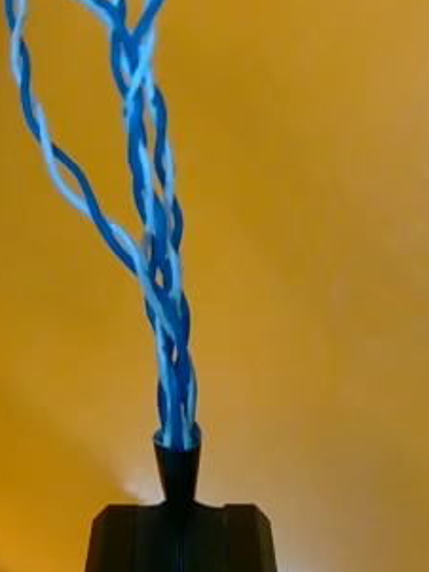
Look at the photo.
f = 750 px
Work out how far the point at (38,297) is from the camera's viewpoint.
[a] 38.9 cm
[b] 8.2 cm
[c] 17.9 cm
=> c
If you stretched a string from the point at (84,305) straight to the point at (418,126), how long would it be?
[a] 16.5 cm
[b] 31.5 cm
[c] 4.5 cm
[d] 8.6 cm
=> d
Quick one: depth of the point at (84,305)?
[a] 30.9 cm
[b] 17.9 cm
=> b
